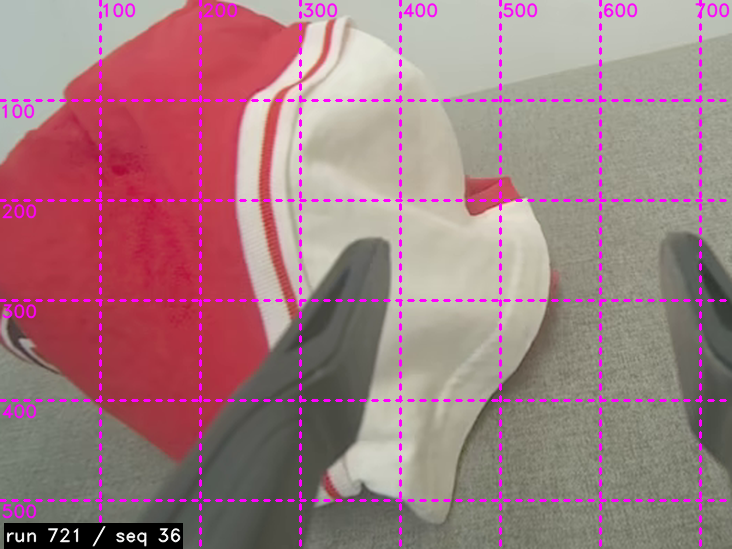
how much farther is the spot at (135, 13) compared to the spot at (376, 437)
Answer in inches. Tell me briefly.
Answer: The gap is 18.8 in.
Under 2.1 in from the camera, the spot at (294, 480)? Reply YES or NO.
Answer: NO
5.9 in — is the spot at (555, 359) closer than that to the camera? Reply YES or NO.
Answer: NO
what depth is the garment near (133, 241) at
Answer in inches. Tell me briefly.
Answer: The depth is 8.2 in.
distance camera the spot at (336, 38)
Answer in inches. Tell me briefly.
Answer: The spot at (336, 38) sits about 8.9 in away.
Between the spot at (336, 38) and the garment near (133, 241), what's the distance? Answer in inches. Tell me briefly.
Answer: Just about 3.4 in.
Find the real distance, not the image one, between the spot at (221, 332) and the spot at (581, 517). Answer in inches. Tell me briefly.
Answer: 4.5 in or so.
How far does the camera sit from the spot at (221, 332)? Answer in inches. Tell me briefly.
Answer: It's 8.0 in away.
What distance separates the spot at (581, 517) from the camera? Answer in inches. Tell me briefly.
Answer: It's about 7.4 in away.
